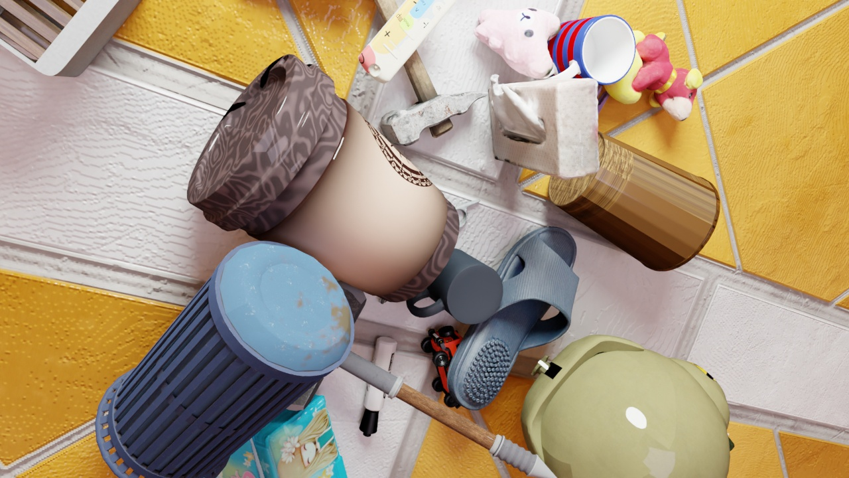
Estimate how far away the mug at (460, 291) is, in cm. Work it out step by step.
Endpoints: (472, 256), (416, 316)
Actual span ≈ 9.6 cm
Span in pixels = √((472 − 416)² + (316 − 256)²) = 82 px
Focal length ≈ 610 px
Depth = focal length × actual span / span in pixels = 610 × 9.6 / 82 = 71.4 cm
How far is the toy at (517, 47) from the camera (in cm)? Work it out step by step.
Endpoints: (474, 30), (558, 30)
Actual span ≈ 9.4 cm
Span in pixels = 558 − 474 = 84 px
Depth = focal length × actual span / span in pixels = 610 × 9.4 / 84 = 68.3 cm
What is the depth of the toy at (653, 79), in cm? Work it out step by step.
Endpoints: (635, 45), (702, 83)
Actual span ≈ 9.6 cm
Span in pixels = √((702 − 635)² + (83 − 45)²) = 77 px
Depth = focal length × actual span / span in pixels = 610 × 9.6 / 77 = 76.1 cm
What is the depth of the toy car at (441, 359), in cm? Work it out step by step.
Endpoints: (450, 325), (448, 406)
Actual span ≈ 10.1 cm
Span in pixels = √((450 − 448)² + (406 − 325)²) = 81 px
Depth = focal length × actual span / span in pixels = 610 × 10.1 / 81 = 76.1 cm
